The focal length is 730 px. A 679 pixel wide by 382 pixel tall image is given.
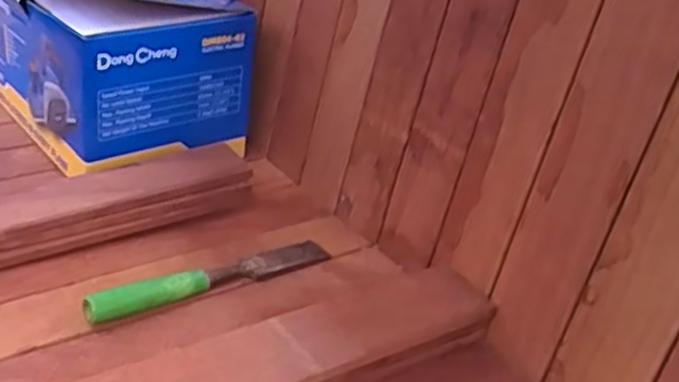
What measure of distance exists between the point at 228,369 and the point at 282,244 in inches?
8.21

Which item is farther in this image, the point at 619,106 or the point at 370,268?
the point at 370,268

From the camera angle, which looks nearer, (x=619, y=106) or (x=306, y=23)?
(x=619, y=106)

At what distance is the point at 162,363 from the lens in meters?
0.499

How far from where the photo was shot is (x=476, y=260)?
63.3cm

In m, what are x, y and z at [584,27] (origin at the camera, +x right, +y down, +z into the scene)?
(0.176, -0.120, 0.557)

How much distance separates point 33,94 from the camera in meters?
0.767

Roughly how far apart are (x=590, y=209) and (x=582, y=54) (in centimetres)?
11.4

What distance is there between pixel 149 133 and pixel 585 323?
440 millimetres

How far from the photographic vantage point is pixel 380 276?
0.675 m

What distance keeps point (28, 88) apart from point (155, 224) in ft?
0.812

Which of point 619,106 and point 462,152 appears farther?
point 462,152

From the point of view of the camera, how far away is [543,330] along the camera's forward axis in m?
0.596

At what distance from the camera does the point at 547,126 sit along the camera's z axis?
576mm

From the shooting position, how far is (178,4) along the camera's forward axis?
0.711m

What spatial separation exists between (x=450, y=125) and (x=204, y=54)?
0.265 meters

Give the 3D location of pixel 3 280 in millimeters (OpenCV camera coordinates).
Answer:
(-288, 78, 595)

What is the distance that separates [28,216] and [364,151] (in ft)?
1.052

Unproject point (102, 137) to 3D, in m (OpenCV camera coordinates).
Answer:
(-0.237, -0.053, 0.700)

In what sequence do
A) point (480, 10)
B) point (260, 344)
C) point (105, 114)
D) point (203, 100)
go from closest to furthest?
1. point (260, 344)
2. point (480, 10)
3. point (105, 114)
4. point (203, 100)

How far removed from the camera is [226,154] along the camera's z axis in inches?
29.43

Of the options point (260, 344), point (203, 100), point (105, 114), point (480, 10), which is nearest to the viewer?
point (260, 344)

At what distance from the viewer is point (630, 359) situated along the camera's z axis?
53.9 cm
